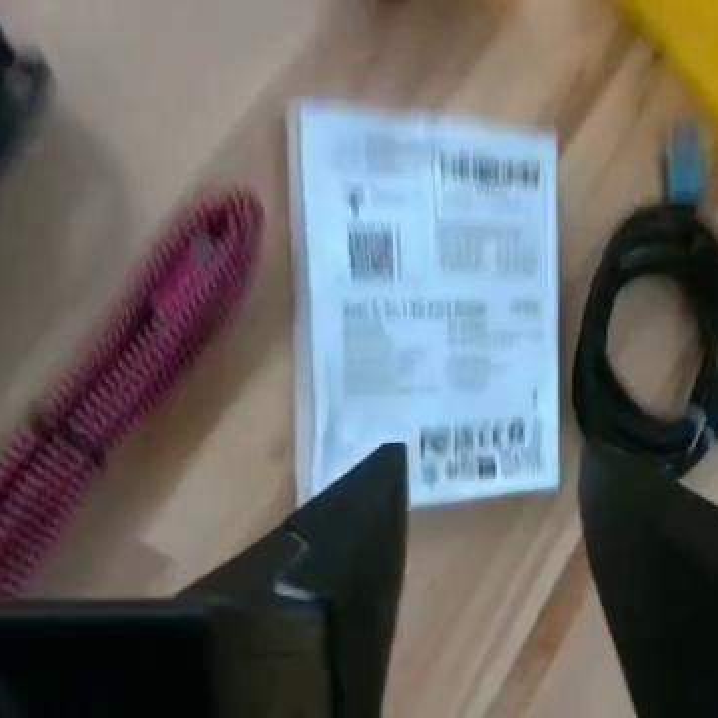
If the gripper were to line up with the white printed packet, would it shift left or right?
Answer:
Going by the photo, left.
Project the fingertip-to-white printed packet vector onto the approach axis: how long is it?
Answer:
About 10.1 centimetres, forward only.
